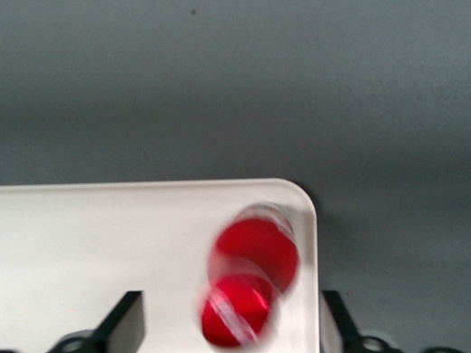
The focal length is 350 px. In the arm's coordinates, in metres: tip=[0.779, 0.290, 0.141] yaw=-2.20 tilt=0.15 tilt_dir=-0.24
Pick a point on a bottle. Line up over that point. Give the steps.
Bottle: pixel (250, 288)
Going straight down, the gripper lands at: (228, 302)
Error right in the picture ≈ 0.011 m
Error up in the picture ≈ 0.013 m
Picture right, in the arm's axes = (cos(yaw), sin(yaw)) = (cos(-2.20), sin(-2.20)) = (-0.589, -0.808)
Picture up, in the arm's axes = (-sin(yaw), cos(yaw)) = (0.808, -0.589)
Move = error right * picture right + error up * picture up = 0.011 * (-0.589, -0.808) + 0.013 * (0.808, -0.589) = (0.004, -0.017) m
Goal = tip + move = (0.779, 0.290) + (0.004, -0.017) = (0.783, 0.273) m
Distance to move = sqrt(0.004^2 + (-0.017)^2) = 0.017 m
Lined up already (within 0.02 m)? 0.017 < 0.02, so yes
